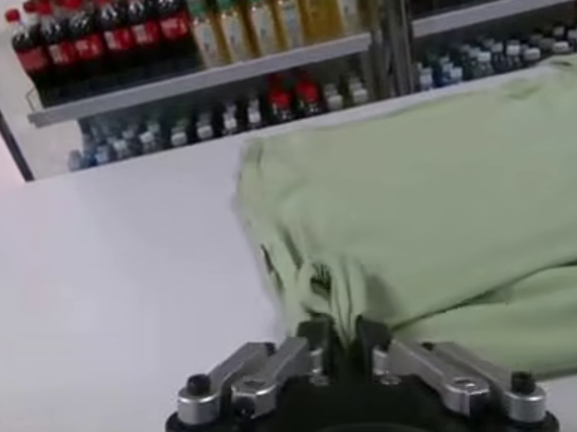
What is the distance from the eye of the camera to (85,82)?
3.619 ft

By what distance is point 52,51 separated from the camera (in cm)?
106.5

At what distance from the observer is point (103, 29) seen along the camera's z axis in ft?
3.487

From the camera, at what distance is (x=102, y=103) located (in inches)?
43.18

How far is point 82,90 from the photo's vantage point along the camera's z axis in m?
1.113

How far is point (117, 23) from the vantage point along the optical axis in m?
1.061

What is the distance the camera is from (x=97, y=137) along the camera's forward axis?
1.263 metres

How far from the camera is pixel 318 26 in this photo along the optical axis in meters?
1.122
